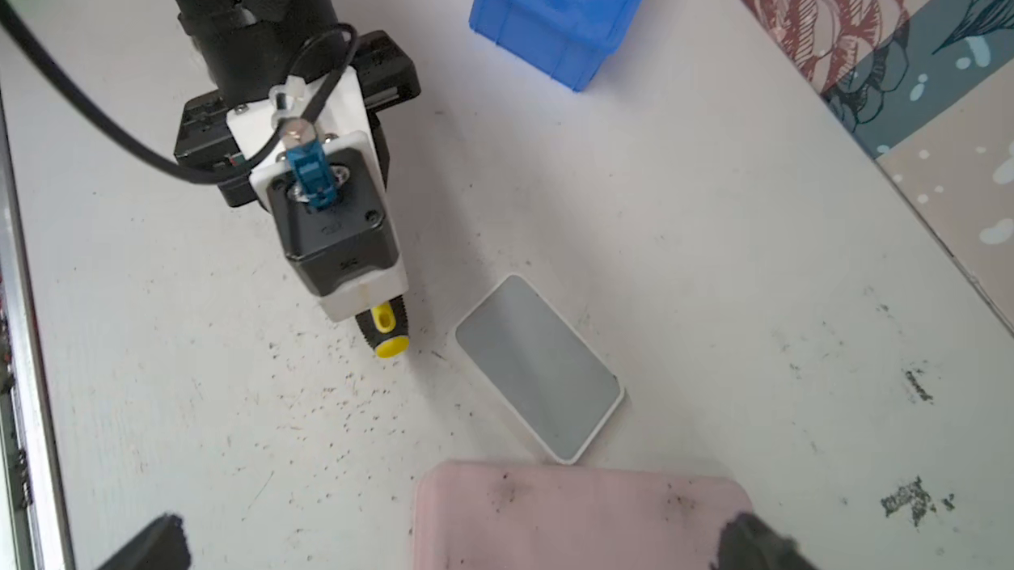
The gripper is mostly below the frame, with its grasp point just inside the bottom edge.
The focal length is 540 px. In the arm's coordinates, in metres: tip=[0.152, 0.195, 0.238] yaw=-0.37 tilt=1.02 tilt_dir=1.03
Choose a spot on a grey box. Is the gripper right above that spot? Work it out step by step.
Grey box: at (536, 367)
Spot straight below the gripper: (344, 565)
Gap right in the picture ~ 0.106 m
Gap up in the picture ~ 0.101 m
Picture right, in the arm's axes = (cos(yaw), sin(yaw)) = (cos(-0.37), sin(-0.37)) = (0.932, -0.362)
Picture up, in the arm's axes = (-sin(yaw), cos(yaw)) = (0.362, 0.932)
Move = gap right * picture right + gap up * picture up = 0.106 * (0.932, -0.362) + 0.101 * (0.362, 0.932) = (0.135, 0.056) m
Goal = tip + move = (0.152, 0.195) + (0.135, 0.056) = (0.287, 0.251) m
Length of the move = sqrt(0.135**2 + 0.056**2) = 0.146 m
Lined up (within 0.02 m)? 0.146 >= 0.02, so no
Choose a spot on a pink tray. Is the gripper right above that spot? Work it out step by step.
Pink tray: at (576, 567)
Spot straight below the gripper: (344, 565)
Gap right in the picture ~ 0.118 m
Gap up in the picture ~ 0.000 m
Picture right, in the arm's axes = (cos(yaw), sin(yaw)) = (cos(-0.37), sin(-0.37)) = (0.932, -0.362)
Picture up, in the arm's axes = (-sin(yaw), cos(yaw)) = (0.362, 0.932)
Move = gap right * picture right + gap up * picture up = 0.118 * (0.932, -0.362) + 0.000 * (0.362, 0.932) = (0.110, -0.043) m
Goal = tip + move = (0.152, 0.195) + (0.110, -0.043) = (0.262, 0.152) m
Length of the move = sqrt(0.110**2 + (-0.043)**2) = 0.118 m
Lined up (within 0.02 m)? 0.118 >= 0.02, so no
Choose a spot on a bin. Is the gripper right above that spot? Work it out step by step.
Bin: at (529, 26)
Spot straight below the gripper: (344, 565)
Gap right in the picture ~ 0.111 m
Gap up in the picture ~ 0.373 m
Picture right, in the arm's axes = (cos(yaw), sin(yaw)) = (cos(-0.37), sin(-0.37)) = (0.932, -0.362)
Picture up, in the arm's axes = (-sin(yaw), cos(yaw)) = (0.362, 0.932)
Move = gap right * picture right + gap up * picture up = 0.111 * (0.932, -0.362) + 0.373 * (0.362, 0.932) = (0.238, 0.307) m
Goal = tip + move = (0.152, 0.195) + (0.238, 0.307) = (0.390, 0.502) m
Length of the move = sqrt(0.238**2 + 0.307**2) = 0.388 m
Lined up (within 0.02 m)? 0.388 >= 0.02, so no
